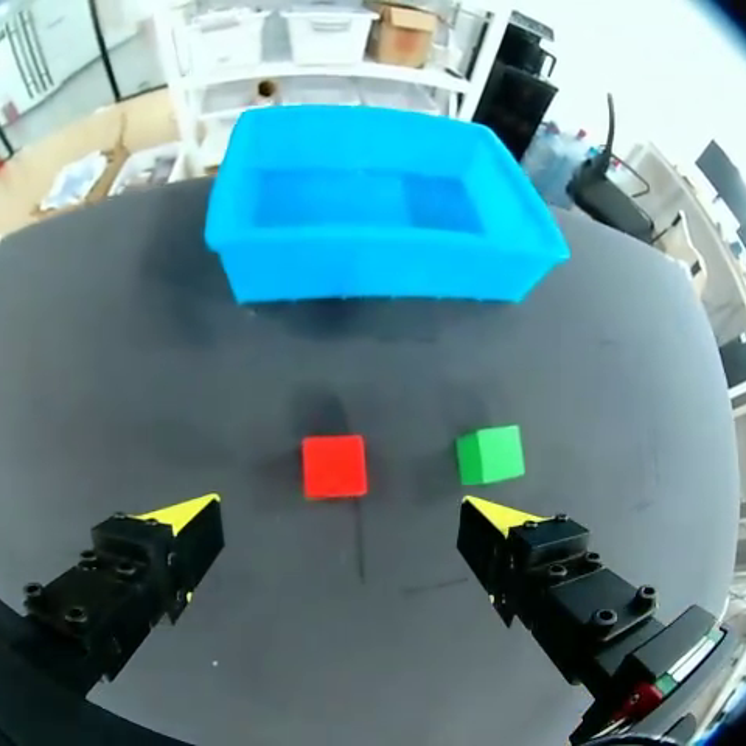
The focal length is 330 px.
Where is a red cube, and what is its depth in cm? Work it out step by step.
Pixel: (334, 463)
Endpoints: (302, 467), (366, 467)
Size in the image = 366 - 302 = 64 px
Physical size ≈ 3.2 cm
Distance from the camera = focal length · physical size / size in the image = 330 · 3.2 / 64 = 16.5 cm
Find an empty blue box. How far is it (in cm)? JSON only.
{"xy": [381, 218], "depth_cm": 25.0}
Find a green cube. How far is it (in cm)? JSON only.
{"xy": [491, 454], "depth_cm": 16.7}
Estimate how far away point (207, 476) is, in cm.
17.6
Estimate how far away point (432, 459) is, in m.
0.192
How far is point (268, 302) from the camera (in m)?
0.216
